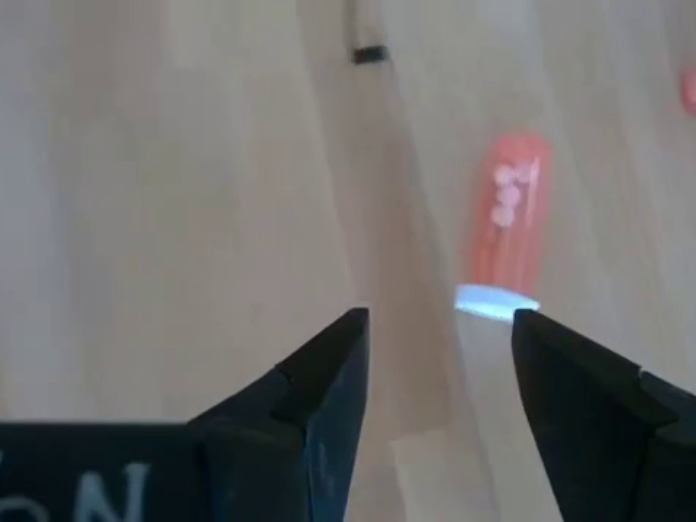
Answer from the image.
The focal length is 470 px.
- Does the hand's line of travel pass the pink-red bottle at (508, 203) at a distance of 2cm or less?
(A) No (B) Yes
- (A) No
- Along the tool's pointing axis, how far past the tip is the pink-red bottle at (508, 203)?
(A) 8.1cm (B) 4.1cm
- (A) 8.1cm
